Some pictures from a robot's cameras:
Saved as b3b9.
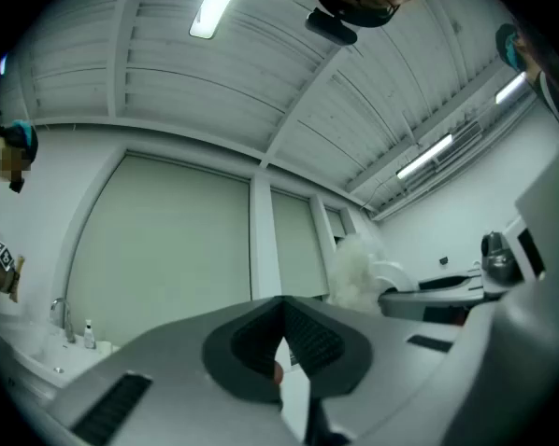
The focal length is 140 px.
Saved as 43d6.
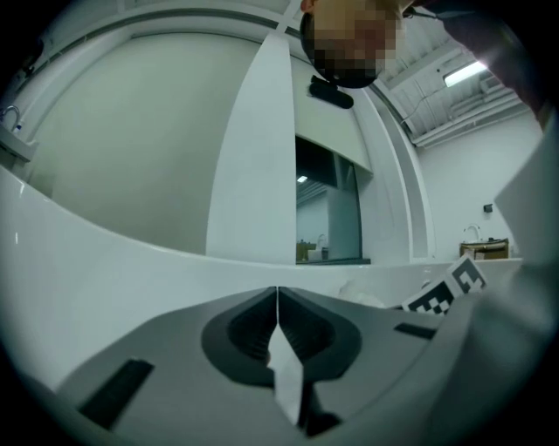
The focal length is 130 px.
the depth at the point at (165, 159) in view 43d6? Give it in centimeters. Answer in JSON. {"estimate_cm": 35}
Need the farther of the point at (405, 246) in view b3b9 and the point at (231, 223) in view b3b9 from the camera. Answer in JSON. {"estimate": "point at (405, 246) in view b3b9"}
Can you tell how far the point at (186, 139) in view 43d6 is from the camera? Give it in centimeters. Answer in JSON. {"estimate_cm": 39}
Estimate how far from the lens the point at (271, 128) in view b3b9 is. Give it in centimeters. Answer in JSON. {"estimate_cm": 125}
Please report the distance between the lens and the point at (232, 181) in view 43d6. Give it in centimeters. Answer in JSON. {"estimate_cm": 28}
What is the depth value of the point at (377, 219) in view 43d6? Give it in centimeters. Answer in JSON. {"estimate_cm": 93}
